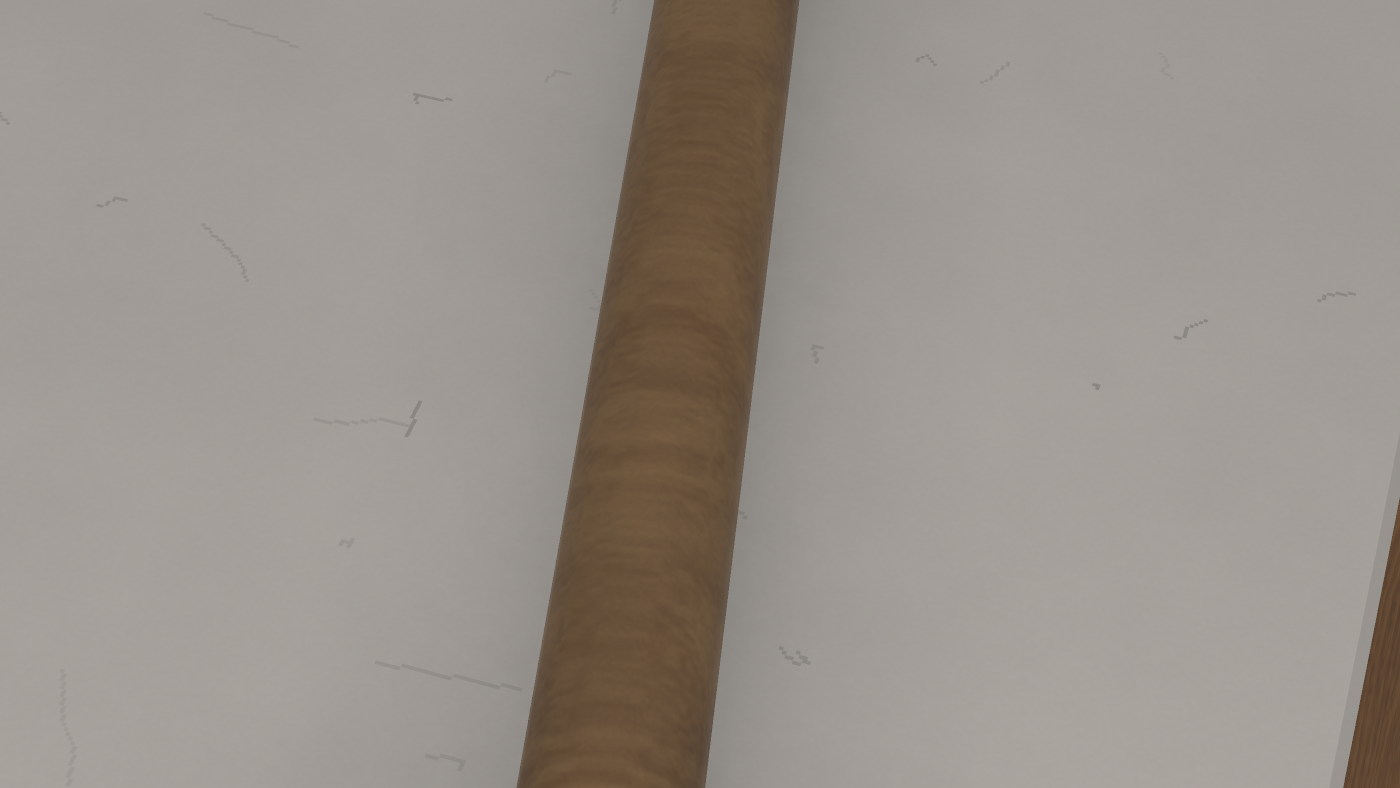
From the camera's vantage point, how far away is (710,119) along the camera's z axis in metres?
0.434

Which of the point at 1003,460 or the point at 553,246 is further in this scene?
the point at 553,246

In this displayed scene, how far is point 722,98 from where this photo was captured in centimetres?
43.8

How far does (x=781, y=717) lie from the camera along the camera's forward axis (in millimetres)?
388

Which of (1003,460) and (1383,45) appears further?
(1383,45)

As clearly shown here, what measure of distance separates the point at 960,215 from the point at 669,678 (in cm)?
12.5

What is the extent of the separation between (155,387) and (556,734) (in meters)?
0.108

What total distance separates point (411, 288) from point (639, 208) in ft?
0.145

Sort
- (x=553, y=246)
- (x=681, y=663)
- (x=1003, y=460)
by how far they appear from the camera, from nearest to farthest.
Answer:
(x=681, y=663), (x=1003, y=460), (x=553, y=246)

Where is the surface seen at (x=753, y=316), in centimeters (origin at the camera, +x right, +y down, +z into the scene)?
(0.8, -1.2, 41.6)

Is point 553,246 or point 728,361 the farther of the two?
point 553,246

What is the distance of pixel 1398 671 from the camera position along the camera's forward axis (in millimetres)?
1377

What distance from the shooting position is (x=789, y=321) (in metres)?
0.440

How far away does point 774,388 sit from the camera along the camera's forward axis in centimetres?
43.0

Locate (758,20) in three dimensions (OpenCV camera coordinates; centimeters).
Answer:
(1.0, -6.2, 45.4)

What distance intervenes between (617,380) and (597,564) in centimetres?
3.5

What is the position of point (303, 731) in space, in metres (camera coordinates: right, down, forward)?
(-0.056, 0.048, 0.386)

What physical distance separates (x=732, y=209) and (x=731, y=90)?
26 mm

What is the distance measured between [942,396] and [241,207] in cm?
12.2

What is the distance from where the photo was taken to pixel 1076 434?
0.424 m

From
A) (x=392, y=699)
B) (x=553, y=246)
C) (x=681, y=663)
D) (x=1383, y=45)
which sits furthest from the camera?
(x=1383, y=45)

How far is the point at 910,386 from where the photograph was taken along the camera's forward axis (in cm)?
43.1

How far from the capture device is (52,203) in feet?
1.499
